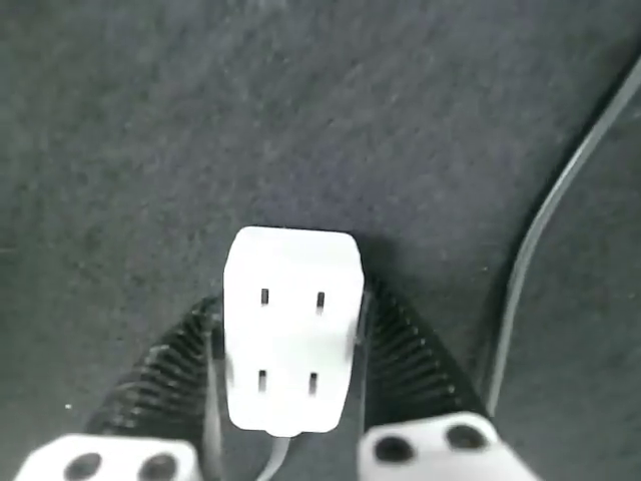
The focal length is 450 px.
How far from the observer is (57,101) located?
99 millimetres

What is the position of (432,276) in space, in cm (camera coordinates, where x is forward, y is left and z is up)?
(11.5, -3.0, -1.1)

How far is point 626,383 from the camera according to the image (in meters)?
0.128

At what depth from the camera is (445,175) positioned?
102 mm

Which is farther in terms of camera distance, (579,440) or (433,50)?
(579,440)

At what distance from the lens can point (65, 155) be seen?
0.105m

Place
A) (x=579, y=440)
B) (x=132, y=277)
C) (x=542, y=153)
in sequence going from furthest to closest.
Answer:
(x=579, y=440) > (x=132, y=277) > (x=542, y=153)

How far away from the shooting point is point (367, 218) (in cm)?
10.8

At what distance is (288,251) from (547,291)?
67 mm

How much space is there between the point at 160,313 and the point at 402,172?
0.076 meters

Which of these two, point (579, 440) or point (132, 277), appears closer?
point (132, 277)

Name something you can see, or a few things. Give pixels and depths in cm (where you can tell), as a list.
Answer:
- black cord (526, 247)
- white outlet socket (289, 330): 10.4 cm

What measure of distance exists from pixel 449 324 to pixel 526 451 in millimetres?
59

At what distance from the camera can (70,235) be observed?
0.380 feet

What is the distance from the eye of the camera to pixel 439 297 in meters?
0.118

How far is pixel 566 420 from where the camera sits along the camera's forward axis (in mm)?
137

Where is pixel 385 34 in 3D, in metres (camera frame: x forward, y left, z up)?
(0.088, -0.013, 0.038)

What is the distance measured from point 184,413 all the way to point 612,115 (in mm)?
103
